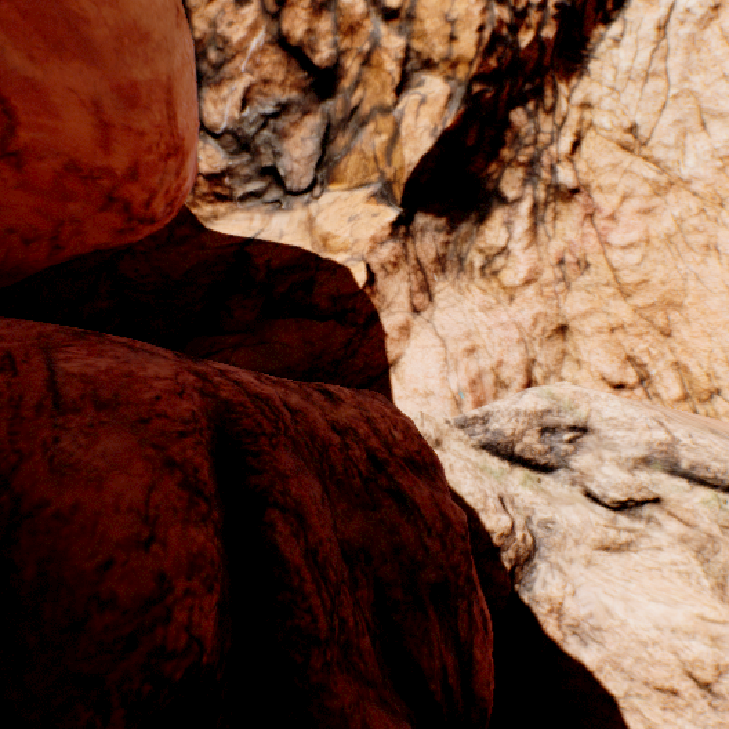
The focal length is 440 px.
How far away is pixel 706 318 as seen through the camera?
13186 mm

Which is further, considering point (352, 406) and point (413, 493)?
point (352, 406)

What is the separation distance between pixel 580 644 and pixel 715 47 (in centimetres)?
1831

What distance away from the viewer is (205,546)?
113 inches

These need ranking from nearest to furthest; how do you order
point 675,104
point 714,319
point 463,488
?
point 463,488
point 714,319
point 675,104

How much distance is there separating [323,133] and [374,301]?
6.70 metres

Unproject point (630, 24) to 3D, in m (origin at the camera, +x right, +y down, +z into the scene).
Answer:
(8.44, -10.84, 14.18)

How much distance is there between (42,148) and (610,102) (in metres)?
16.0

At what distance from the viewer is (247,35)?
13.5m

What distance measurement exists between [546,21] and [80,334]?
14823mm

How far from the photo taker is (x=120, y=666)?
7.47 ft

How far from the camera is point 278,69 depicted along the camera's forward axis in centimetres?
1364

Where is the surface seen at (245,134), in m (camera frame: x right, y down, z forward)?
(-3.97, -7.61, 14.38)

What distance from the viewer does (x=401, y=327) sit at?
1072cm

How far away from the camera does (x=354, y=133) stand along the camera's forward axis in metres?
13.4

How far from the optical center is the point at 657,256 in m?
13.5

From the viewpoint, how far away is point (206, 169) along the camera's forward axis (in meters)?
13.8

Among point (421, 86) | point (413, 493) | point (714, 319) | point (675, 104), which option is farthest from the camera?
point (675, 104)

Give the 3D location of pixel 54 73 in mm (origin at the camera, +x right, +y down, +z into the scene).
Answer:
(-2653, -2485, 3654)

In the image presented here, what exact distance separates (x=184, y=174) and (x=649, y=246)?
13.3 meters

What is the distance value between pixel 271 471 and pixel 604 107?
16009 mm

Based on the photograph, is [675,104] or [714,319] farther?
[675,104]
